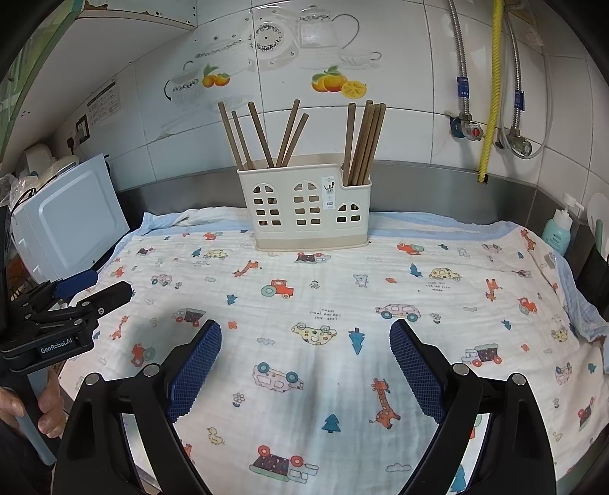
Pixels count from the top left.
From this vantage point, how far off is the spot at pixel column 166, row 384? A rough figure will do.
I'd estimate 6 cm.

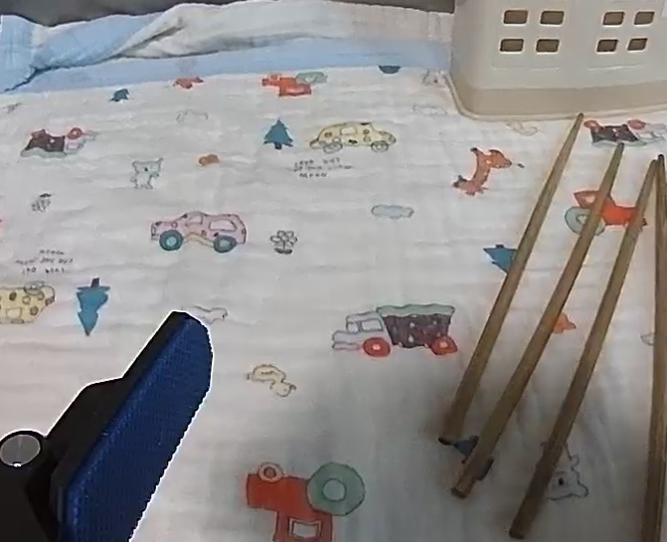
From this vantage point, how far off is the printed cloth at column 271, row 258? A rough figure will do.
I'd estimate 31 cm.

